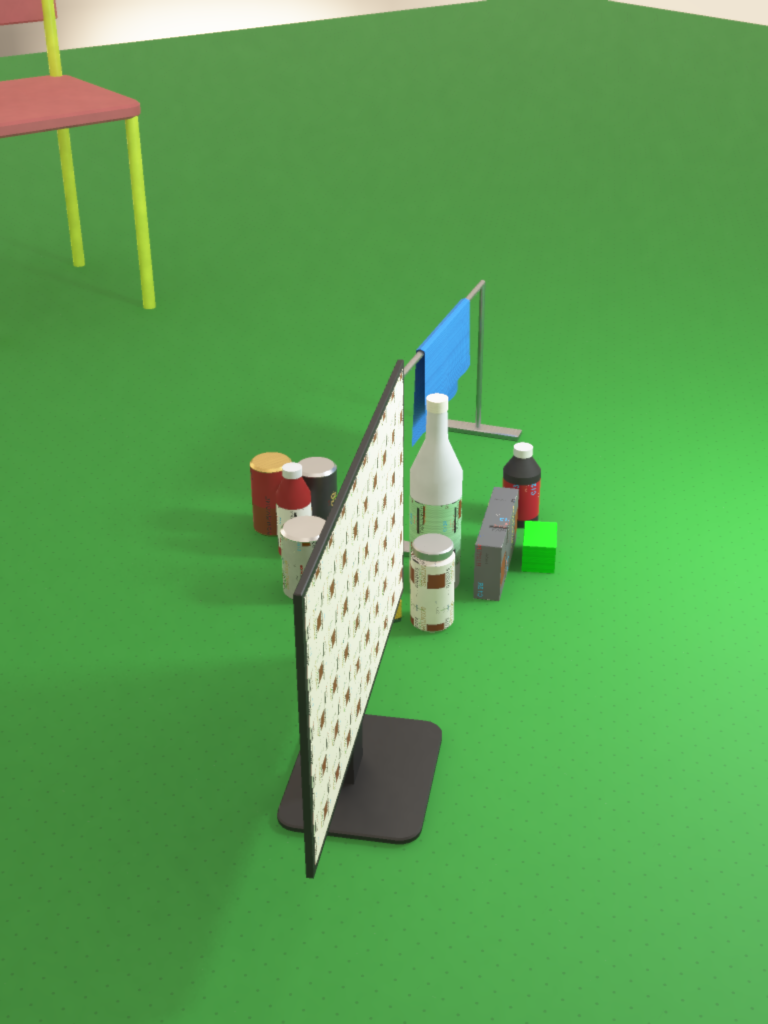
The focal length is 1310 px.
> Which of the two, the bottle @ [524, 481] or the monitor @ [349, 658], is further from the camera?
bottle
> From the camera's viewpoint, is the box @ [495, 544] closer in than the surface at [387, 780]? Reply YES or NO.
NO
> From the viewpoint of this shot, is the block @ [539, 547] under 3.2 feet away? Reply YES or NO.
NO
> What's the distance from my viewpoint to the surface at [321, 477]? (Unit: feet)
6.6
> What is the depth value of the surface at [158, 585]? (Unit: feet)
6.5
